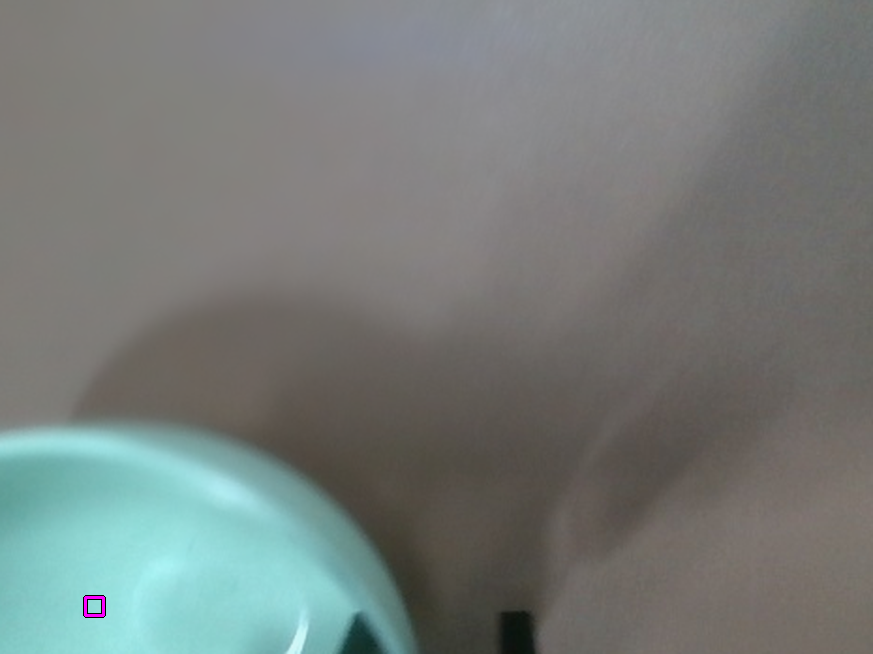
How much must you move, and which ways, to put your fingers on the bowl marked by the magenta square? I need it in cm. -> Left 9.0 centimetres / up 0.1 centimetres / forward 2.0 centimetres
